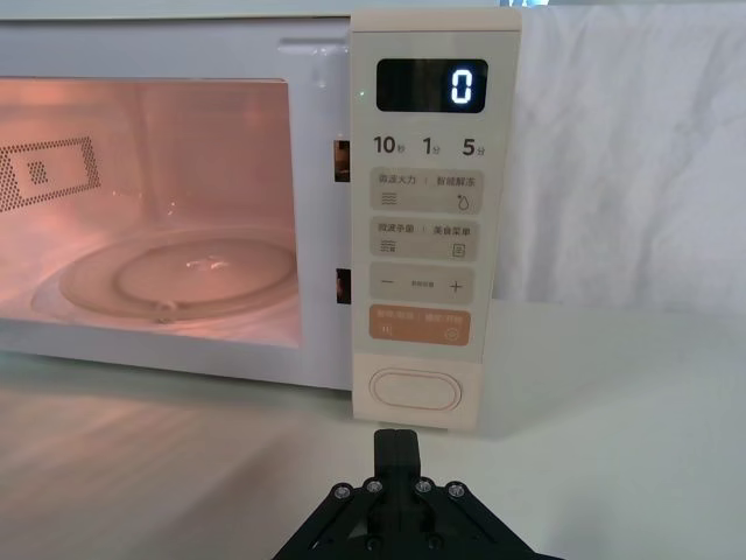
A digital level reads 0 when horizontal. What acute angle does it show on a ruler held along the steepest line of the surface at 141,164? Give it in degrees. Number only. 88
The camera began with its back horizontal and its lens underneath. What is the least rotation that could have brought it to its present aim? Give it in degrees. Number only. 67
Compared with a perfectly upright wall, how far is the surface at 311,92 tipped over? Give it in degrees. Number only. 0
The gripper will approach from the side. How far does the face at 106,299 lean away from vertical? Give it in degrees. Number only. 89
